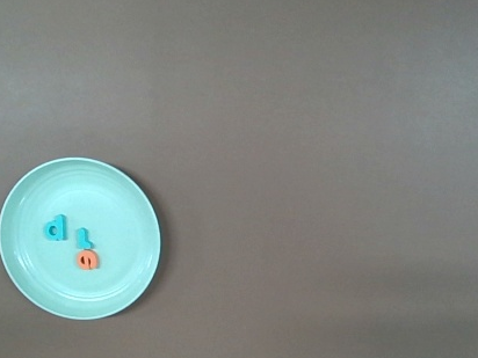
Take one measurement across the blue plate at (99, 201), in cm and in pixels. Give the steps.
Actual size ≈ 19.9 cm
Opposite edges: (78, 158), (78, 319)
Size in the image = 319 − 158 = 161 px
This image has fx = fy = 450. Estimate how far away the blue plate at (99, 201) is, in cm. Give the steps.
Distance from the camera = focal length × actual size ÷ size in the image = 450 × 19.9 ÷ 161 = 55.6 cm
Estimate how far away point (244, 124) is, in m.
0.536
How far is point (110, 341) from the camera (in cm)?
58.4
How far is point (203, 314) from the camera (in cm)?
57.3
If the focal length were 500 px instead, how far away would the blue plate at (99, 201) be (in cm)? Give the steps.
Distance from the camera = focal length × actual size ÷ size in the image = 500 × 19.9 ÷ 161 = 61.8 cm
